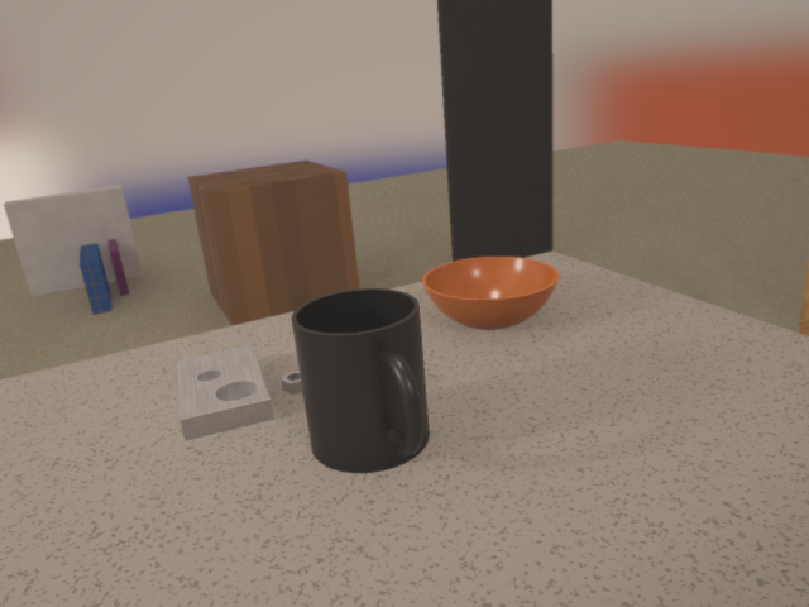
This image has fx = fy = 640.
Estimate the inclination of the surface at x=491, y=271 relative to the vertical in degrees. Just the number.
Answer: 27
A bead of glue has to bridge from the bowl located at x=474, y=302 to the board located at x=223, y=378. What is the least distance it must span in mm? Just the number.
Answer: 161
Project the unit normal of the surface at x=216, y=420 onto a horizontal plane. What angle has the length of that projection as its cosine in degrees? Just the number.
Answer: 0
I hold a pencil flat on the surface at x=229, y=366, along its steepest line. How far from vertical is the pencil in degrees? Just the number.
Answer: 90
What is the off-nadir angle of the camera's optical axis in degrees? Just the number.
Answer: 70
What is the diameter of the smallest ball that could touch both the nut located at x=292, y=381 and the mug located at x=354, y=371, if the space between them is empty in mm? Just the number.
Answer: 51
